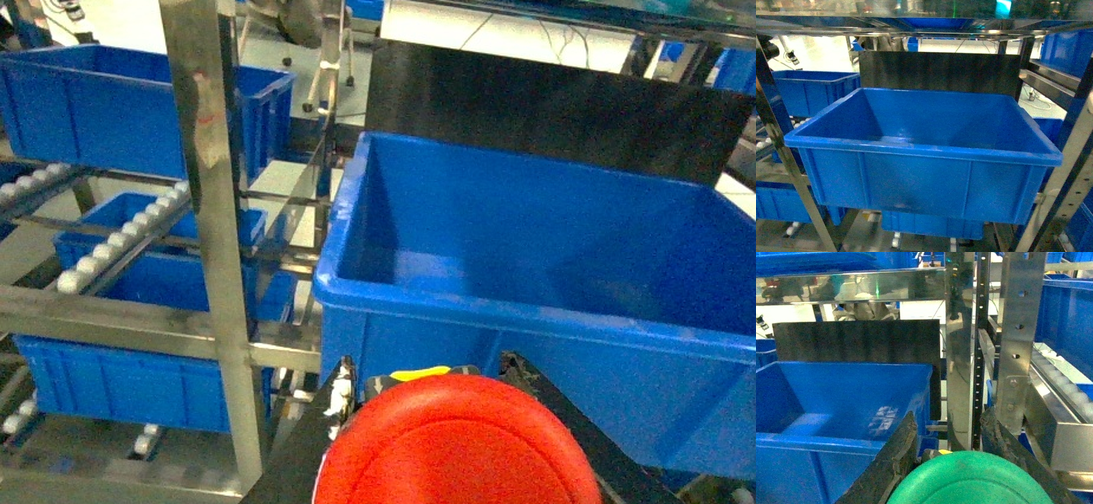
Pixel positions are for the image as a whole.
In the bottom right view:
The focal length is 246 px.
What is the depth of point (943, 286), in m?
0.354
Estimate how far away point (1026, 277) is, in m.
0.317
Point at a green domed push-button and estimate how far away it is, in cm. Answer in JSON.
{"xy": [972, 479], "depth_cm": 6.4}
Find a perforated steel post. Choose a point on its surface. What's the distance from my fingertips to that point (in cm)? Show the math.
Where the fingertips would meet: pixel (948, 419), depth ≈ 10.1 cm
Perforated steel post: pixel (1020, 321), depth ≈ 34.8 cm
Ahead = object depth - fingertip depth = 34.8 - 10.1 = 24.7 cm
Right of the fingertips ≈ 12.5 cm
Down from the fingertips ≈ -8.3 cm
Distance = √(ahead² + right² + down²) = √(24.7² + 12.5² + (-8.3)²) = 28.9 cm
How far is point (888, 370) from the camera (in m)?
0.634
